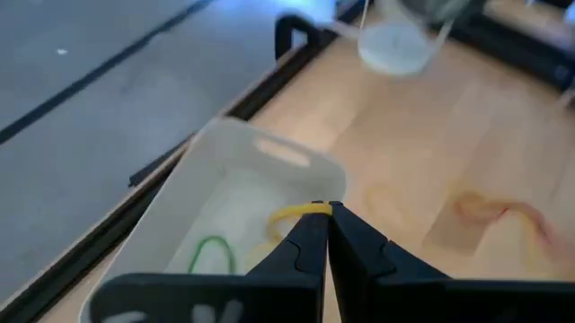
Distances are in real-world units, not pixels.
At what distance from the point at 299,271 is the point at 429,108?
38.7cm

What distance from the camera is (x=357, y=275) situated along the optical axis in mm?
67

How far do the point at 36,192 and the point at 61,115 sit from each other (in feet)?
1.280

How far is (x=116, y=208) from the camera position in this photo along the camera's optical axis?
0.961 feet

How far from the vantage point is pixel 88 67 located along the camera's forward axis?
59.02 inches

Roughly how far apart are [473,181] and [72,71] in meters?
1.828

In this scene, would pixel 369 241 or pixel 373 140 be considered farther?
pixel 373 140

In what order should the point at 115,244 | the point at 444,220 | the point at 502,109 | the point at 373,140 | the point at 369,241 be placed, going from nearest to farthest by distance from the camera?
the point at 369,241 → the point at 115,244 → the point at 444,220 → the point at 373,140 → the point at 502,109

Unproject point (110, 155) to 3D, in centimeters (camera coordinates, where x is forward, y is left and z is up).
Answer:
(125.5, 78.3, 3.9)

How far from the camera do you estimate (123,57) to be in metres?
1.541

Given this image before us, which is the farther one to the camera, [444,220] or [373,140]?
[373,140]

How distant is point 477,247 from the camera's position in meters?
0.300

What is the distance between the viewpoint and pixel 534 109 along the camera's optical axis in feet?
1.278

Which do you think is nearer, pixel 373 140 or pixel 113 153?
pixel 373 140

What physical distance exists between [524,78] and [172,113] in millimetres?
1320

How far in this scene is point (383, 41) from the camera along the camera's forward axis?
0.427m

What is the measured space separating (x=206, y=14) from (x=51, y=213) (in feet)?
4.320

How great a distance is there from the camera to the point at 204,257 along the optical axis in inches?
11.14

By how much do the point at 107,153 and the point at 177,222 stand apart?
1.207 m

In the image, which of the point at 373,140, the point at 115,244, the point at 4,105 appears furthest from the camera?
the point at 4,105

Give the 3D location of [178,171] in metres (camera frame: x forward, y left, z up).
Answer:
(0.241, 0.093, -0.006)

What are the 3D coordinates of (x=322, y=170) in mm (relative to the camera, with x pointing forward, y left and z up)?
(268, -30, -6)

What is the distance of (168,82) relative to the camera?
146.7 cm
